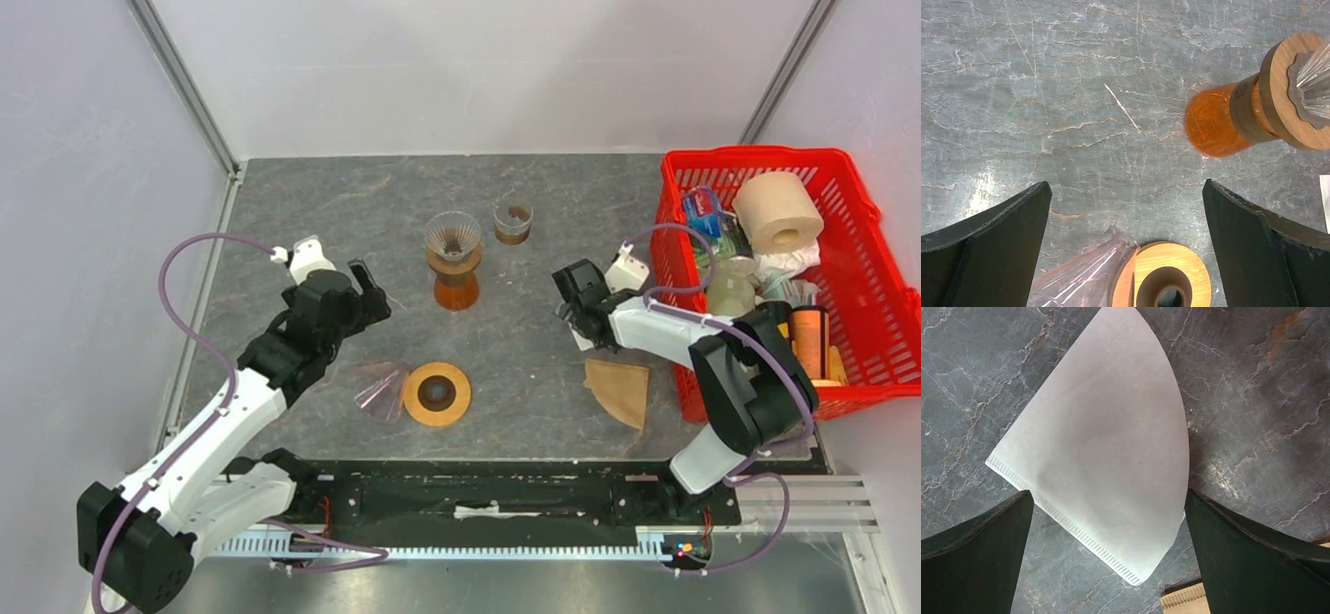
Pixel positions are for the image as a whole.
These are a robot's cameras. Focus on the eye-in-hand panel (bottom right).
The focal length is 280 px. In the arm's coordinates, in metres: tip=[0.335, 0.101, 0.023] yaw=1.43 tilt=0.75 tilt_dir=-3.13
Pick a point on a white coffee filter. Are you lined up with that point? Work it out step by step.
White coffee filter: at (1105, 438)
Going straight down, the gripper lands at: (1110, 493)
Offset right in the image ≈ -0.002 m
Offset up in the image ≈ 0.031 m
Image right, in the arm's axes = (cos(yaw), sin(yaw)) = (cos(1.43), sin(1.43)) = (0.140, 0.990)
Image up, in the arm's axes = (-sin(yaw), cos(yaw)) = (-0.990, 0.140)
Move = offset right × image right + offset up × image up = -0.002 × (0.140, 0.990) + 0.031 × (-0.990, 0.140) = (-0.031, 0.002) m
Target = tip + move = (0.335, 0.101) + (-0.031, 0.002) = (0.304, 0.103) m
Distance to move = √((-0.031)² + 0.002²) = 0.031 m
Lined up (within 0.02 m)? 0.031 ≥ 0.02, so no
